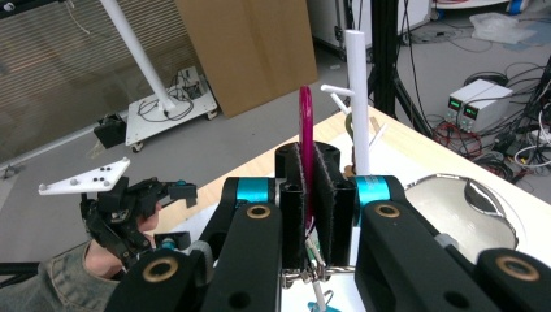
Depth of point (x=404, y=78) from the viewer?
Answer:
181.1 cm.
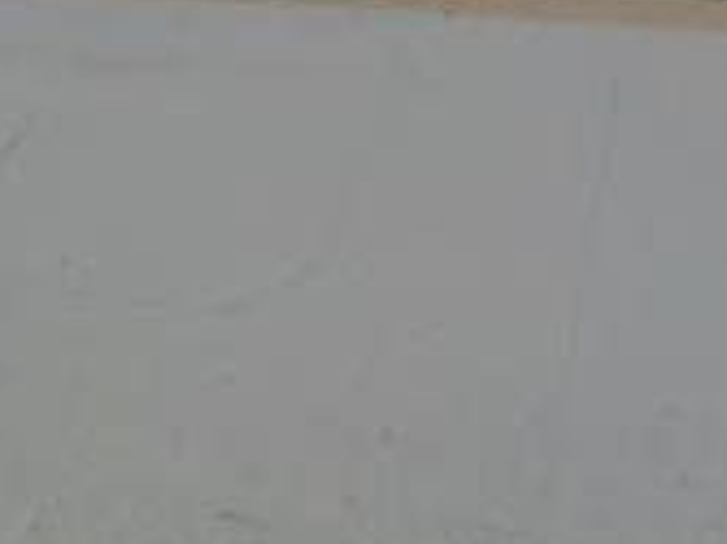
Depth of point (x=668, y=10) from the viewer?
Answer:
39.7 cm.
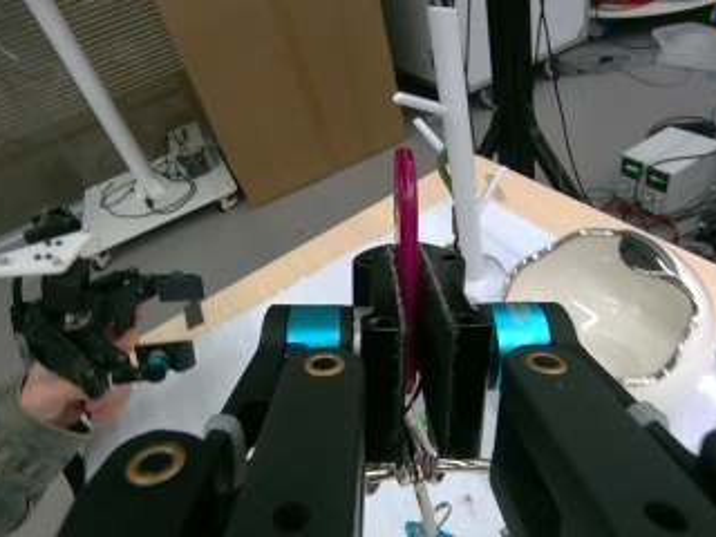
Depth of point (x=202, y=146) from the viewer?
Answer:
209.7 cm.
